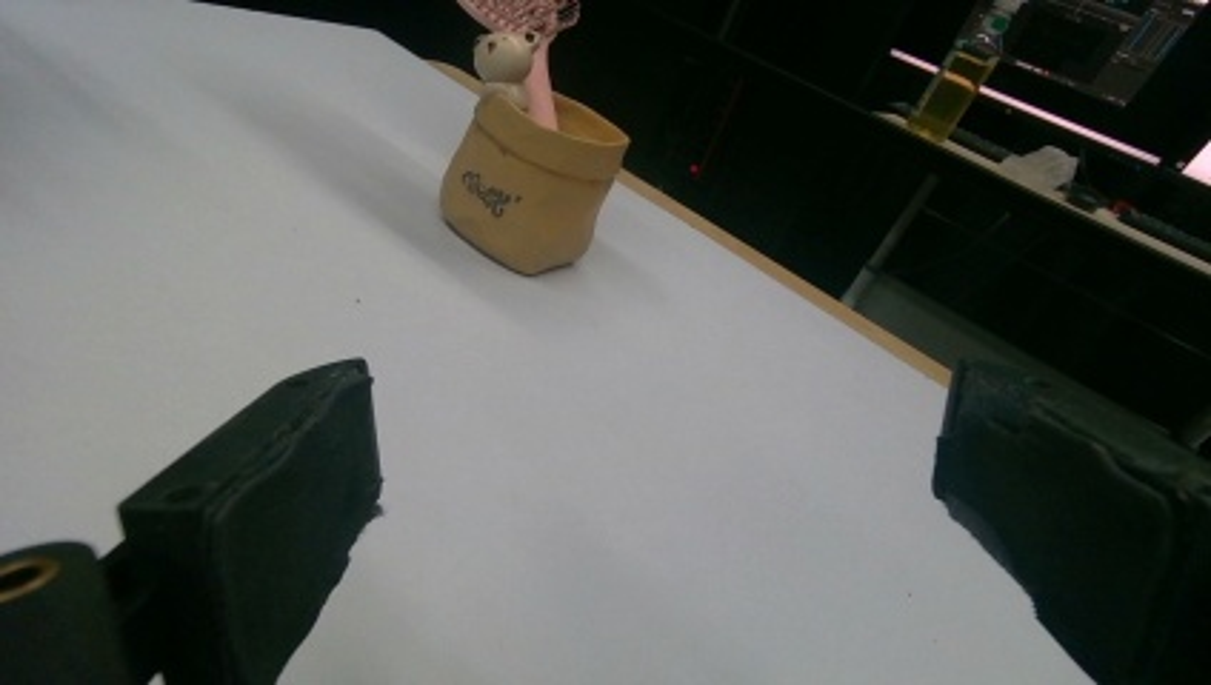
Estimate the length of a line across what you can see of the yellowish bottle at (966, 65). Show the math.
Real size ≈ 8.1 cm
Opposite edges: (949, 53), (987, 79)
Size in the image = √((987 − 949)² + (79 − 53)²) = 46 px
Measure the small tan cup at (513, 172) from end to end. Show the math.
Real size ≈ 7.6 cm
Opposite edges: (458, 149), (598, 208)
Size in the image = √((598 − 458)² + (208 − 149)²) = 152 px
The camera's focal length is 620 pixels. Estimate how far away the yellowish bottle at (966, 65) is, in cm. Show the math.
Distance from the camera = focal length × real size / size in the image = 620 × 8.1 / 46 = 109.2 cm
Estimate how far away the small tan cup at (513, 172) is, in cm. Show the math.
Distance from the camera = focal length × real size / size in the image = 620 × 7.6 / 152 = 31.0 cm
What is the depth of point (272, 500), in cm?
6.1
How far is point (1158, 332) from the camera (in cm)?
141.8
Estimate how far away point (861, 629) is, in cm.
20.7
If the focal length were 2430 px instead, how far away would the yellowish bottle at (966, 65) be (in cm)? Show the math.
Distance from the camera = focal length × real size / size in the image = 2430 × 8.1 / 46 = 427.9 cm
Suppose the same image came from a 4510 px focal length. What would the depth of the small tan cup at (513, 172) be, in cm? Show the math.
Distance from the camera = focal length × real size / size in the image = 4510 × 7.6 / 152 = 225.5 cm
